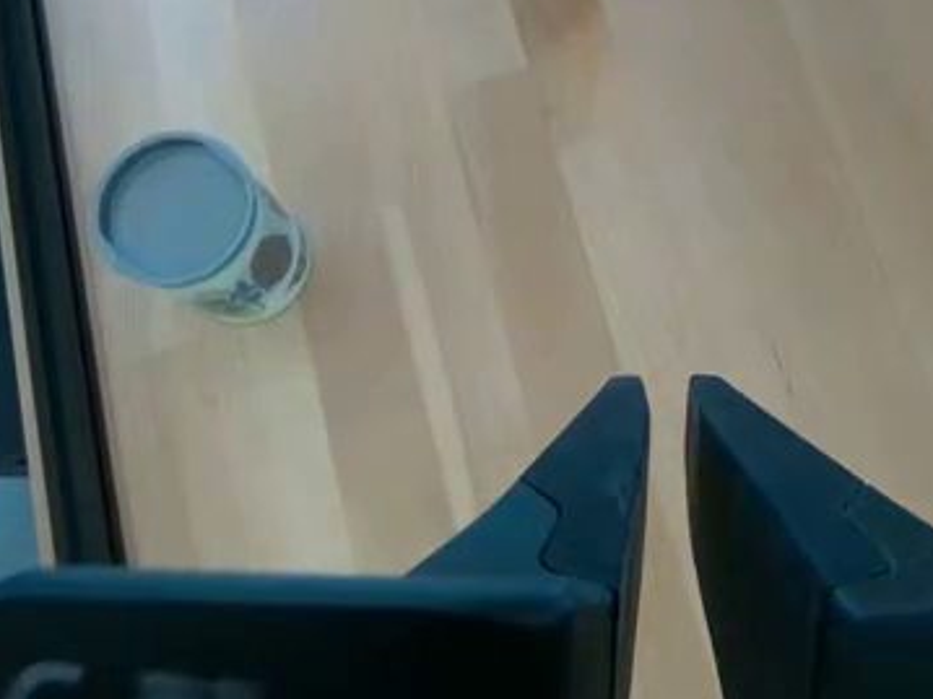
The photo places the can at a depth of 33.9 cm.
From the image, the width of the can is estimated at 6.0 cm.
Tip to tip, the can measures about 9.4 cm.
